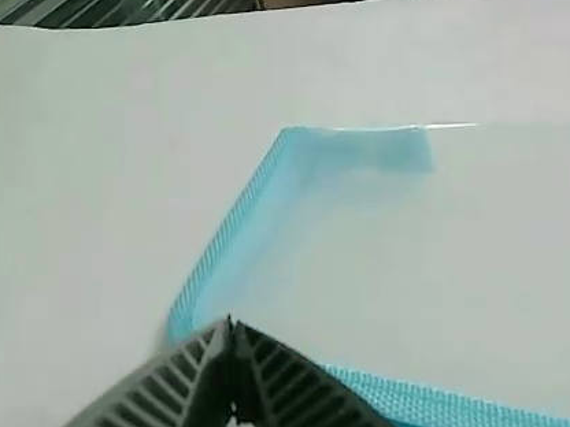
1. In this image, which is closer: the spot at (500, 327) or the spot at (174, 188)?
spot at (500, 327)
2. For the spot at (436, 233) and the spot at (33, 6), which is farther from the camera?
spot at (33, 6)
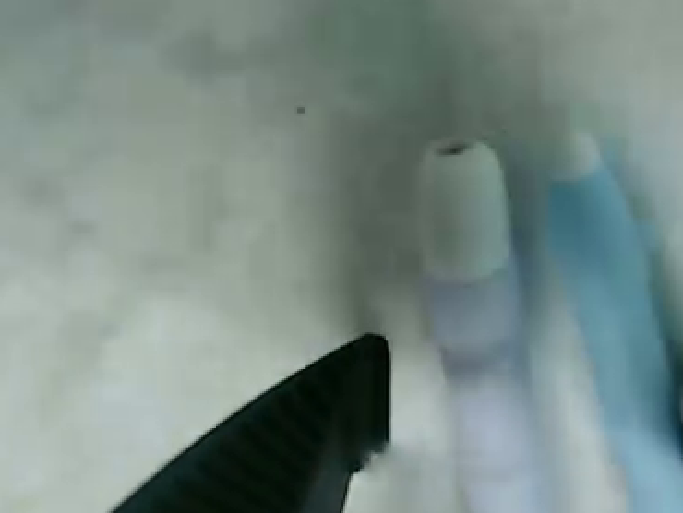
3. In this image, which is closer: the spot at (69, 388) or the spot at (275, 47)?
spot at (275, 47)
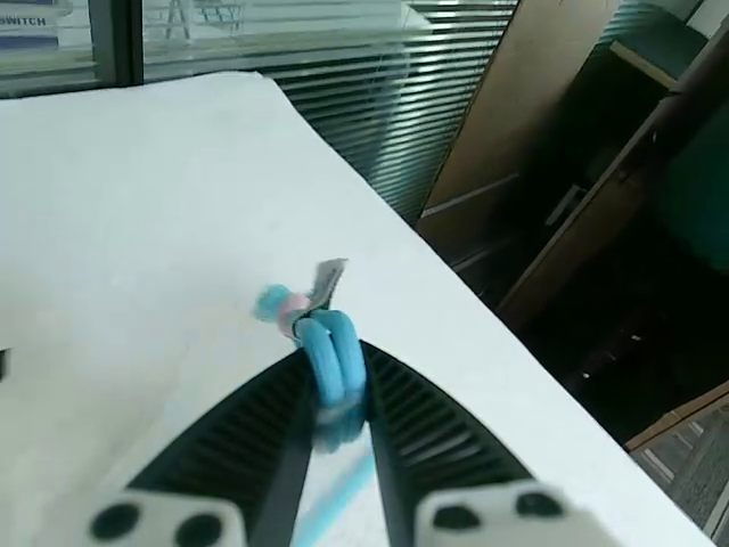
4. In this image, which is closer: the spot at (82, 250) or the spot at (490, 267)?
spot at (82, 250)
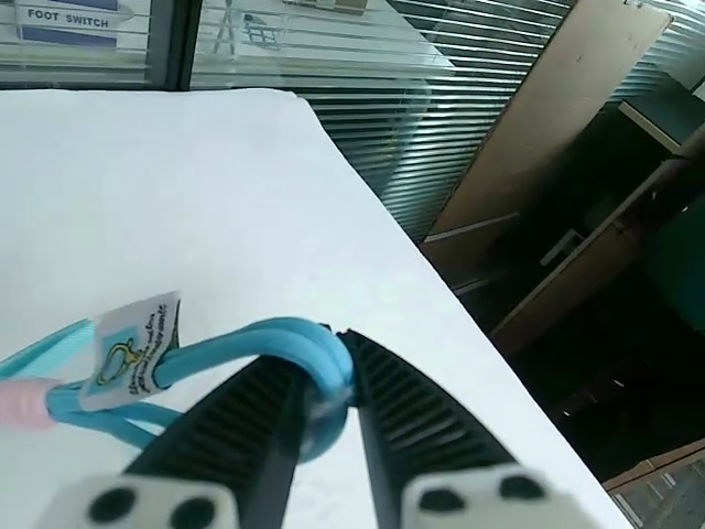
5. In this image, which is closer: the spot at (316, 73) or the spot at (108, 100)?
spot at (108, 100)
